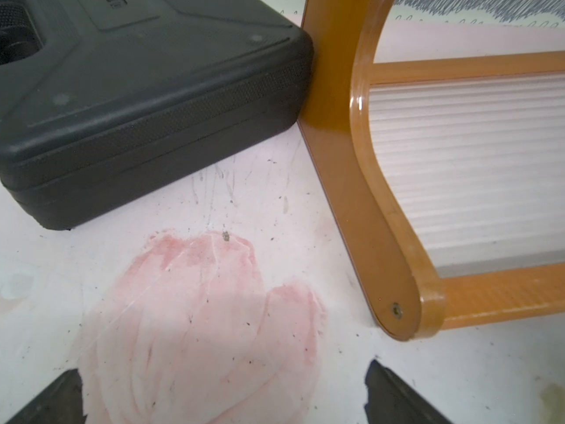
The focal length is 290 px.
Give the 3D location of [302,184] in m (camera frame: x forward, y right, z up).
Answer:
(0.203, 0.011, 0.017)

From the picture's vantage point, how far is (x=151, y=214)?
170 millimetres

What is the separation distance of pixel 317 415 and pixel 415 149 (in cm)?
17.8

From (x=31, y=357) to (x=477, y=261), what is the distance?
0.773 ft

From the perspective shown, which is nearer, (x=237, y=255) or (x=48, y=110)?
(x=48, y=110)

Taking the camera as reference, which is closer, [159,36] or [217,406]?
[217,406]

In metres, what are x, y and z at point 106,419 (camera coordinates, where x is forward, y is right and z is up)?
(0.111, -0.075, -0.083)

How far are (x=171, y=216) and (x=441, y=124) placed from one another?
21.5 cm

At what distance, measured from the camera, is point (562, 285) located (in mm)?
163

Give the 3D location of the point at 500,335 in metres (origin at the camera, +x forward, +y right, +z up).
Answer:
(0.169, 0.105, -0.058)

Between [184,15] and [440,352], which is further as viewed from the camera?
[184,15]

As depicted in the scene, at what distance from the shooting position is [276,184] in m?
0.200

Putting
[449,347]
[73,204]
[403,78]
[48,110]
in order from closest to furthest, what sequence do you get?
[48,110]
[73,204]
[449,347]
[403,78]

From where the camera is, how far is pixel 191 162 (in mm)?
179

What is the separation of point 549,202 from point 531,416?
0.129 metres

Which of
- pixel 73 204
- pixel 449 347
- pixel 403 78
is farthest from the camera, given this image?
pixel 403 78

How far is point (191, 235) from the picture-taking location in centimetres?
16.7

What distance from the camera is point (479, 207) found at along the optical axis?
212 mm

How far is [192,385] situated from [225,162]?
13.1cm

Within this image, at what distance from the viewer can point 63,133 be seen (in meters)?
0.116

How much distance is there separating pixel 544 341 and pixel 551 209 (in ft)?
0.280

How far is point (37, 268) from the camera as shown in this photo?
13.8 centimetres

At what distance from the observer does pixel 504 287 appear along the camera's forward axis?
15.7cm
